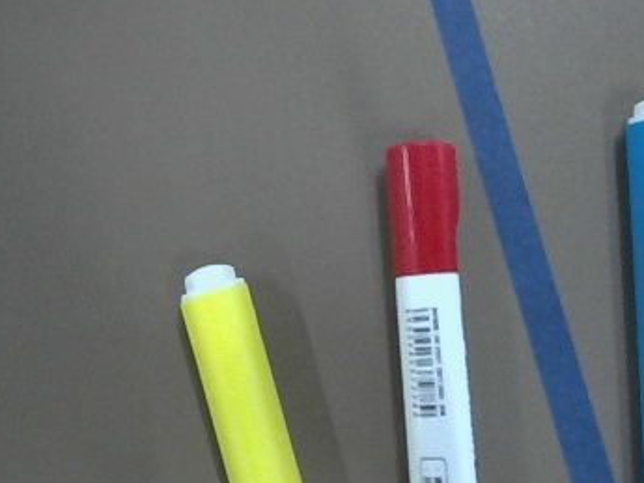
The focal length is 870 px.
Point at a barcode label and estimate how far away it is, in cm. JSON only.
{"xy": [422, 329], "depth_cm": 19.7}
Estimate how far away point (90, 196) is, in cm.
21.4
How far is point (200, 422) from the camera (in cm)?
20.6
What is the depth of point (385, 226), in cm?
21.5
